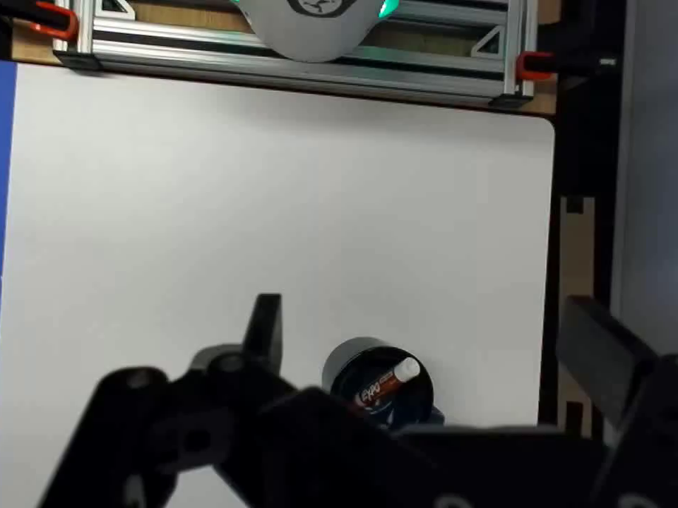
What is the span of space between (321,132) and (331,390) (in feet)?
0.93

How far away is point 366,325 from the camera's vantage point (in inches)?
23.28

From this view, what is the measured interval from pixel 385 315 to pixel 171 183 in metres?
0.28

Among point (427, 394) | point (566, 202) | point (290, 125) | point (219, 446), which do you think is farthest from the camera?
point (566, 202)

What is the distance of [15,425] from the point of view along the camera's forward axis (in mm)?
534

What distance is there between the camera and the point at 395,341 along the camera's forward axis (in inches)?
23.47

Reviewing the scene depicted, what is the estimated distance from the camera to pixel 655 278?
1.30 m

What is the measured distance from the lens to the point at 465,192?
1.998 feet

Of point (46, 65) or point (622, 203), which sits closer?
point (46, 65)

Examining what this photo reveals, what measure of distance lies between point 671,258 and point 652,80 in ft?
1.54

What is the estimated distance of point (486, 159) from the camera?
61.3 cm

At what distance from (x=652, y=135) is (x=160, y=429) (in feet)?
5.05

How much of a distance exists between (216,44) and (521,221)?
1.303 feet

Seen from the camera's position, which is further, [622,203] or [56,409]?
[622,203]

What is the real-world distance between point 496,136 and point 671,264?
0.90 meters

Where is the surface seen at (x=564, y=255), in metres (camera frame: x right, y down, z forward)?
(0.615, 0.005, 1.437)

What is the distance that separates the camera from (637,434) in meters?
0.09

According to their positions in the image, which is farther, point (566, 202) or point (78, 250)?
point (566, 202)

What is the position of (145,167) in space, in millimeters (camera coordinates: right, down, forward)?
(-209, -94, 553)

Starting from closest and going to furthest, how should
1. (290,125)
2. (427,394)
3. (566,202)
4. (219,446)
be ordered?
1. (219,446)
2. (427,394)
3. (290,125)
4. (566,202)

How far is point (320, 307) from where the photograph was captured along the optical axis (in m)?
0.58

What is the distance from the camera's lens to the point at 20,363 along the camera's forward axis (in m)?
0.54

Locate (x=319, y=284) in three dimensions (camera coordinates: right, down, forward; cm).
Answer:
(-2.2, 3.5, 58.3)
